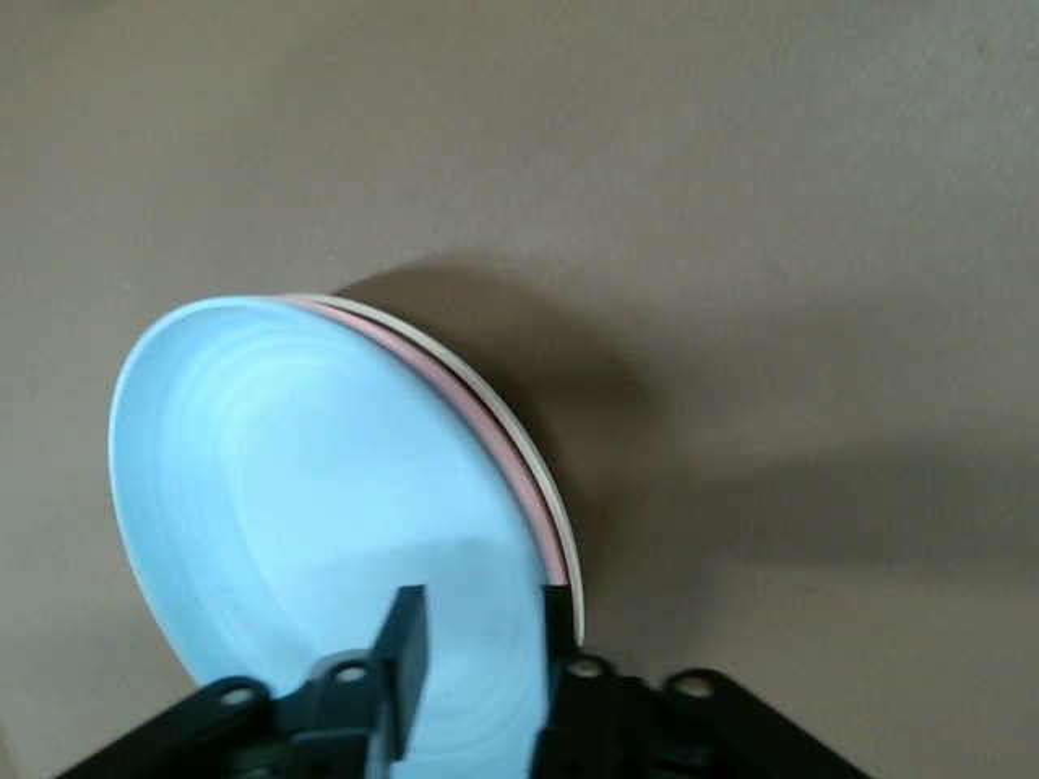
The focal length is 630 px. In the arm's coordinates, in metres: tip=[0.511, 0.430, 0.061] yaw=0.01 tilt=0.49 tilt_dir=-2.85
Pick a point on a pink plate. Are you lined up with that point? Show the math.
Pink plate: pixel (489, 429)
Going straight down, the gripper lands at: (530, 569)
Gap right in the image ≈ -0.008 m
Gap up in the image ≈ 0.046 m
Image right, in the arm's axes = (cos(yaw), sin(yaw)) = (cos(0.01), sin(0.01)) = (1.000, 0.010)
Image up, in the arm's axes = (-sin(yaw), cos(yaw)) = (-0.010, 1.000)
Move = gap right × image right + gap up × image up = -0.008 × (1.000, 0.010) + 0.046 × (-0.010, 1.000) = (-0.008, 0.046) m
Goal = tip + move = (0.511, 0.430) + (-0.008, 0.046) = (0.503, 0.476) m
Length of the move = √((-0.008)² + 0.046²) = 0.047 m
Lined up (within 0.02 m)? 0.047 ≥ 0.02, so no
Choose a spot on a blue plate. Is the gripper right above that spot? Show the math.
Blue plate: pixel (310, 505)
Going straight down, the gripper lands at: (530, 569)
Gap right in the image ≈ -0.088 m
Gap up in the image ≈ 0.004 m
Image right, in the arm's axes = (cos(yaw), sin(yaw)) = (cos(0.01), sin(0.01)) = (1.000, 0.010)
Image up, in the arm's axes = (-sin(yaw), cos(yaw)) = (-0.010, 1.000)
Move = gap right × image right + gap up × image up = -0.088 × (1.000, 0.010) + 0.004 × (-0.010, 1.000) = (-0.088, 0.003) m
Goal = tip + move = (0.511, 0.430) + (-0.088, 0.003) = (0.423, 0.433) m
Length of the move = √((-0.088)² + 0.003²) = 0.088 m
Lined up (within 0.02 m)? 0.088 ≥ 0.02, so no
